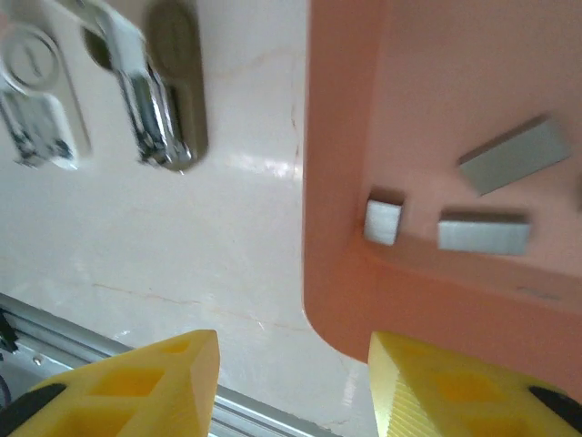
Input: Edge to edge, how wide is the grey bar at (532, 147)?
Output: 0.5 in.
Input: What's the depth to the grey bar at (532, 147)?
Output: 3.8 in.
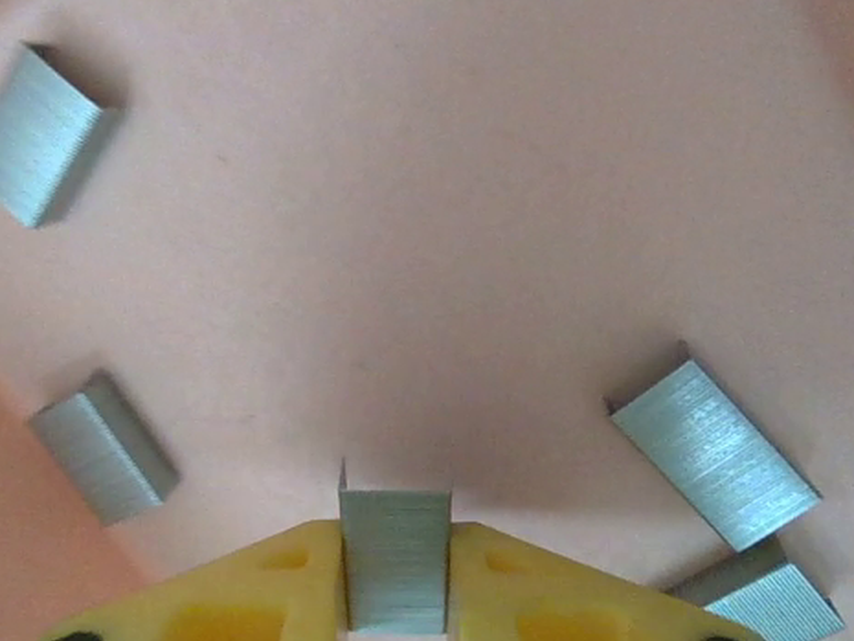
Input: Edge to edge, how wide is the metal underside at (684, 423)?
Output: 0.5 in.
Input: What's the depth to the metal underside at (684, 423)?
Output: 3.5 in.
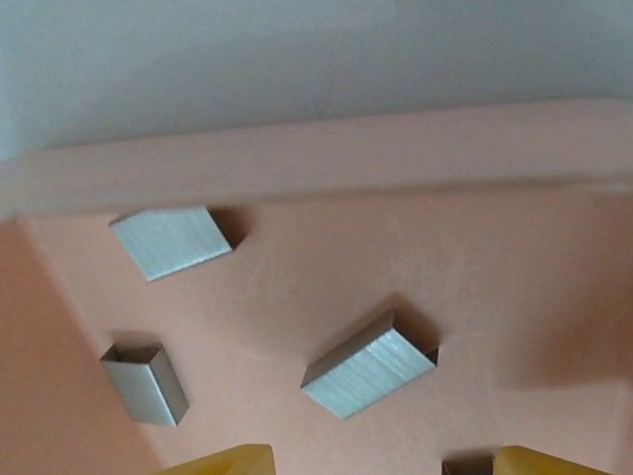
Input: What's the depth to the grey bar at (142, 374)?
Output: 4.3 in.
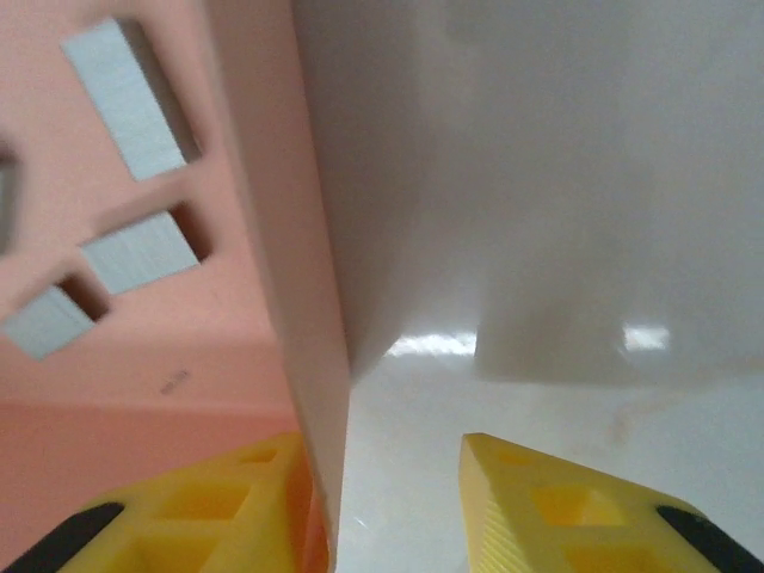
Input: What's the depth to the grey bar at (115, 62)?
Output: 3.0 in.
